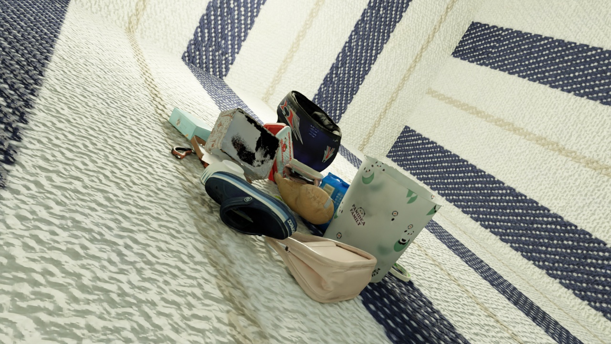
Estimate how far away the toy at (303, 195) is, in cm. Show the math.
Opposite edges: (273, 176), (332, 216)
True size ~ 18.8 cm
Size in the image = sqrt((332 - 273)**2 + (216 - 176)**2) = 71 px
Focal length ~ 440 px
Depth = focal length * true size / size in the image = 440 * 18.8 / 71 = 116.5 cm
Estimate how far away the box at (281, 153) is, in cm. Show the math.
Opposite edges: (268, 123), (273, 182)
True size ~ 17.7 cm
Size in the image = sqrt((273 - 268)**2 + (182 - 123)**2) = 59 px
Depth = focal length * true size / size in the image = 440 * 17.7 / 59 = 132.0 cm
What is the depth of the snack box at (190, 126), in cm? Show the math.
Opposite edges: (170, 115), (208, 137)
True size ~ 13.3 cm
Size in the image = sqrt((208 - 170)**2 + (137 - 115)**2) = 44 px
Depth = focal length * true size / size in the image = 440 * 13.3 / 44 = 133.0 cm
